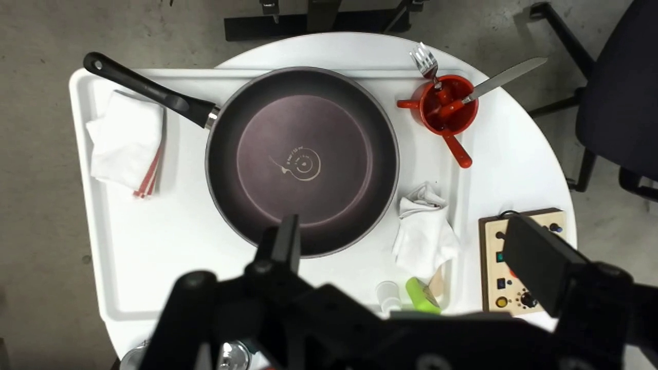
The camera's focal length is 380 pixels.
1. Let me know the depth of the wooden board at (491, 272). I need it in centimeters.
About 68.7 cm from the camera.
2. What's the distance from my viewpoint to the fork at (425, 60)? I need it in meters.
About 0.523 m from the camera.
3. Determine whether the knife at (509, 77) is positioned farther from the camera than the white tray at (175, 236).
No.
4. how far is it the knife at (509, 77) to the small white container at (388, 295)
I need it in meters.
About 0.409 m.
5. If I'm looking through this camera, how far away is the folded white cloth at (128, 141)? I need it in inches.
Roughly 22.9 in from the viewpoint.
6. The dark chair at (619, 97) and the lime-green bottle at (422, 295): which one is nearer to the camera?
I'd say the lime-green bottle.
